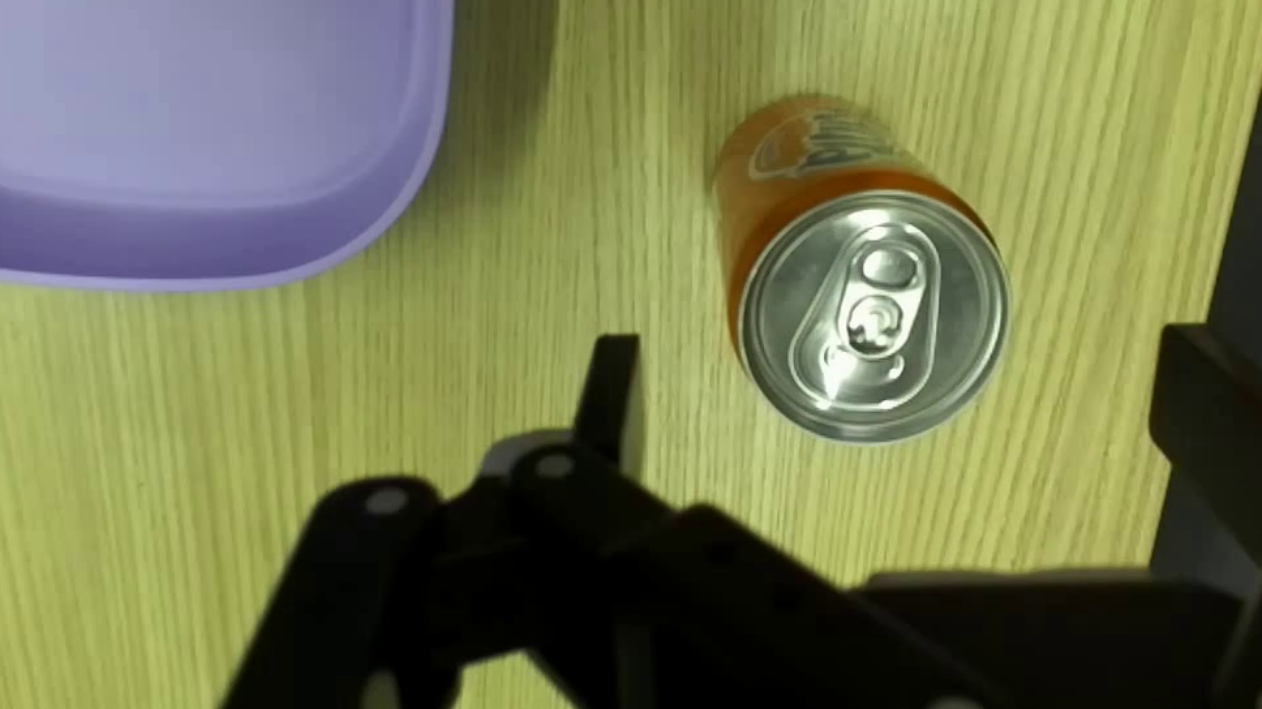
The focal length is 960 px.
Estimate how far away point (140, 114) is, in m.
0.265
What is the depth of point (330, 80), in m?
0.264
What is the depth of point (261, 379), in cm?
29.5
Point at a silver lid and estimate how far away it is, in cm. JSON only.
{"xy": [876, 287], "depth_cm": 18.0}
